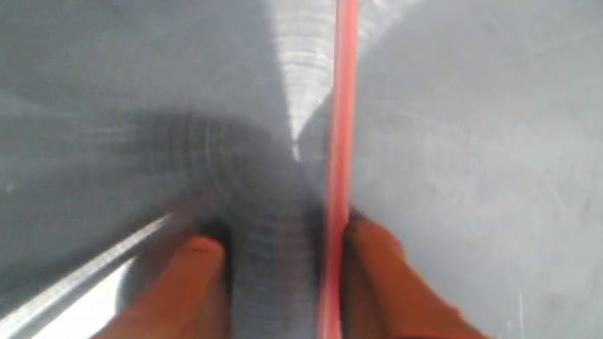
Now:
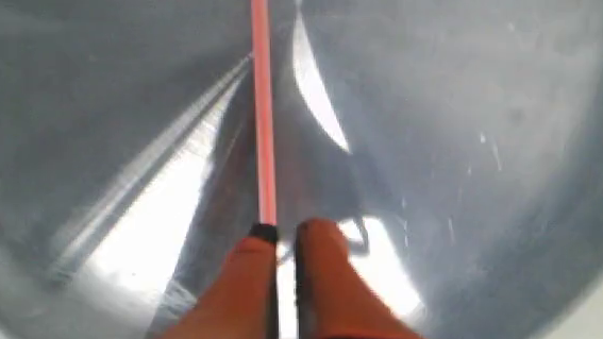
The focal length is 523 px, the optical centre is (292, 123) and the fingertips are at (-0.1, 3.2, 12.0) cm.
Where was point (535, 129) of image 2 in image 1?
[574, 323]
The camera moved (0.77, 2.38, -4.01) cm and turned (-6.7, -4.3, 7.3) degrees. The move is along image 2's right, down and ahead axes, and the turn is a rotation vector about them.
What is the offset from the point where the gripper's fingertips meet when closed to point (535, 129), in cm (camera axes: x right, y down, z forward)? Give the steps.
In image 1: (574, 323)
Lens distortion: small
Without the rotation = (574, 323) rotated by (6.7, 4.3, -7.3) degrees = (636, 223)
Shift in x = 636 − 535 = 101 px
Pixels from centre = 636 − 292 = 344 px
Depth = (focal length × move right − pixels from centre × move ahead) / shift = (523 × 0.77 − 344 × (-4.01)) / 101 = (402.71 − (-1379.44)) / 101 = 1782.15 / 101 = 17.6 cm
Right of the camera = (x − centre x) × depth / focal length = (535 − 292) × 17.6 / 523 = 8.2 cm
Down from the camera = (y − centre y) × depth / focal length = (129 − 123) × 17.6 / 523 = 0.2 cm
From the fingertips = (right, down, depth) − fingertips = (8.2, 0.2, 17.6) − (-0.1, 3.2, 12.0) = (8.3, -3.0, 5.6) cm
Would closing now pinch that exact spot? no
